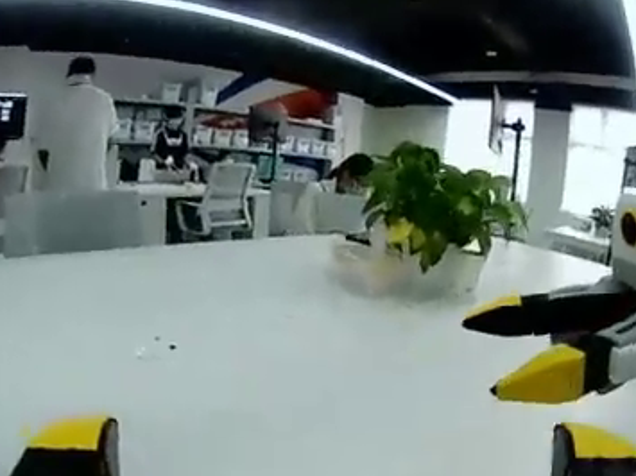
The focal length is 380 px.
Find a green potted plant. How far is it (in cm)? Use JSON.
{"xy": [436, 213], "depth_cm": 76.1}
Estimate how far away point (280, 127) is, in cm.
435.1
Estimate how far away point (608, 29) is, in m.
2.631
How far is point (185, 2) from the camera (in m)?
3.239
